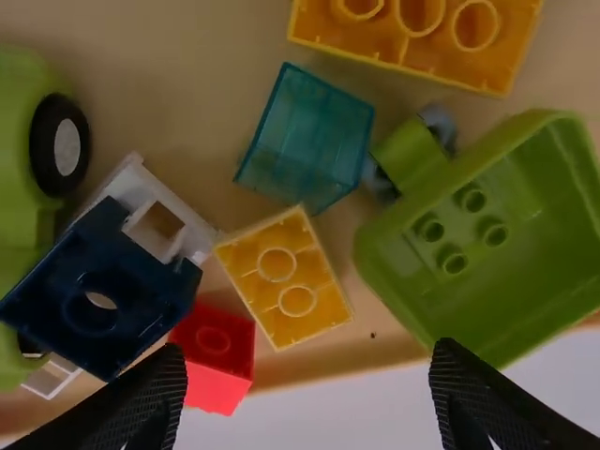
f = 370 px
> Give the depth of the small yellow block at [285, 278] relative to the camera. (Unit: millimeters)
The small yellow block at [285, 278] sits about 123 millimeters away.
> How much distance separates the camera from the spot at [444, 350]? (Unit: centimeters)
Roughly 9 centimeters from the viewpoint.
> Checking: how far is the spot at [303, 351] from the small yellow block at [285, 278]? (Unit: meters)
Estimated: 0.06 meters.
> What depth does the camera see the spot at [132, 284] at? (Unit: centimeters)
Depth: 9 centimeters.
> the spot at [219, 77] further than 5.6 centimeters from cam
Yes.
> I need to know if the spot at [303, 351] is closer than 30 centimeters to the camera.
Yes.
